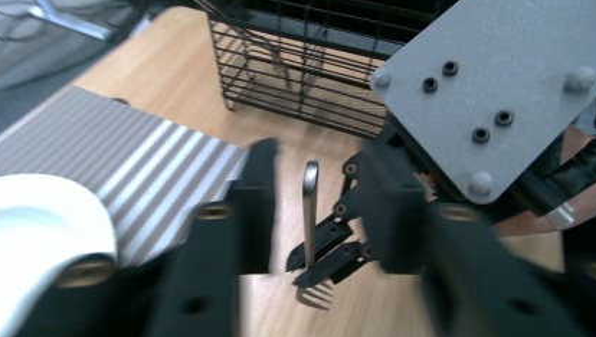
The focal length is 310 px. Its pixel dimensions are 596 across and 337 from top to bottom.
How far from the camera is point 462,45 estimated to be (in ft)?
0.353

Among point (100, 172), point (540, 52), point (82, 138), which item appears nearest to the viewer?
point (540, 52)

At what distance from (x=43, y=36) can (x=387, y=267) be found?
204.9 cm

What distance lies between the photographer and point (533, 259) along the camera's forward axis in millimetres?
290

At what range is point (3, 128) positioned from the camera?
1193 mm

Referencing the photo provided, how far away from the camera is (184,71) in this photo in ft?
1.417

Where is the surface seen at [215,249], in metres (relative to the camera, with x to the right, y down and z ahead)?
(-0.017, 0.017, 0.063)

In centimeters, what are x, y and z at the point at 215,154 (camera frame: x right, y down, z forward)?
(-9.2, -1.5, 35.0)

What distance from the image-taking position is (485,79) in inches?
4.15

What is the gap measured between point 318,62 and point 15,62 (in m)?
1.677

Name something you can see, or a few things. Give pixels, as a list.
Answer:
- metal fork [310,213]

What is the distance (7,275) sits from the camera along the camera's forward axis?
262mm

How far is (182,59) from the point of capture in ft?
1.467

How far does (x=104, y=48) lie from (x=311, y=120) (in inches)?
61.23

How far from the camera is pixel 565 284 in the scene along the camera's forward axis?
0.206 feet

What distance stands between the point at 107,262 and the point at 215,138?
1.015 feet

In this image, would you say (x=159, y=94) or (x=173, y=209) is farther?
(x=159, y=94)
